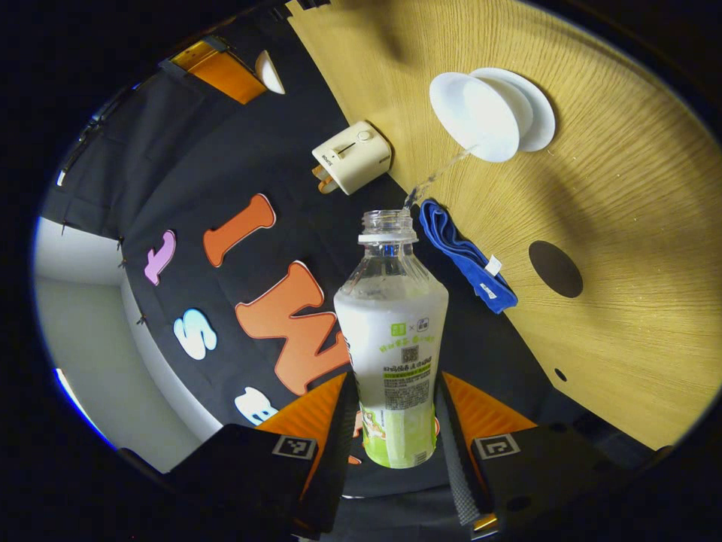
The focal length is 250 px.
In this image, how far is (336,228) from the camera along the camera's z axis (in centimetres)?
67.9

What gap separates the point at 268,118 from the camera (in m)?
0.548

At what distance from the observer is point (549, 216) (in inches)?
7.65

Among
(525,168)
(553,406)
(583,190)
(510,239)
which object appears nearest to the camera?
(583,190)

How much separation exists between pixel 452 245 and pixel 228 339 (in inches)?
30.82

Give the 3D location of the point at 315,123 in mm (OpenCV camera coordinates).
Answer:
(-153, -499, 589)

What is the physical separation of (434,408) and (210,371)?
1007 millimetres

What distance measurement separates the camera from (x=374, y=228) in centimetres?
11.0

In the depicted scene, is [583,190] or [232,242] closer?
[583,190]

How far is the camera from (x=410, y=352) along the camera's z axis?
3.93 inches

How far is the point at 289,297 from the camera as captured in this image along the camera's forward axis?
2.167 ft

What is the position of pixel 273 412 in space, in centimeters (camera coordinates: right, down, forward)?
(-34.0, 57.7, 69.3)

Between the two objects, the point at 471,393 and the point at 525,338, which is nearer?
the point at 471,393

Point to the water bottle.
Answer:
(392,339)

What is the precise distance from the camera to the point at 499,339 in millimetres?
551

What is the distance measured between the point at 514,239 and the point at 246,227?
2.455ft

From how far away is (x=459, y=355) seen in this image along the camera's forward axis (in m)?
0.562

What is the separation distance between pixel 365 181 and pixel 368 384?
629 millimetres

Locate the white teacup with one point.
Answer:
[475, 119]
